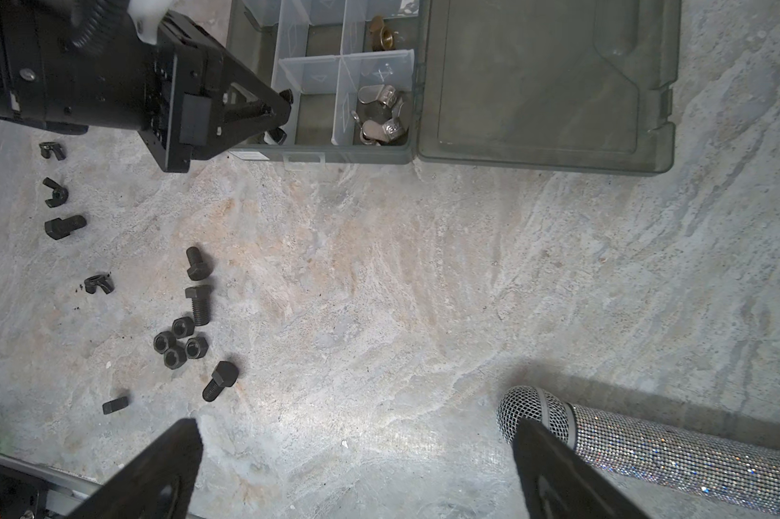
Does the glittery microphone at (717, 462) appear on the left or right relative to the tool tip?
Right

The glittery microphone — how far ahead of the fingertips along the approach axis? Give it in cm.
7.0cm

The glittery microphone - up or down from the gripper's centerline in the wrist image?
Down

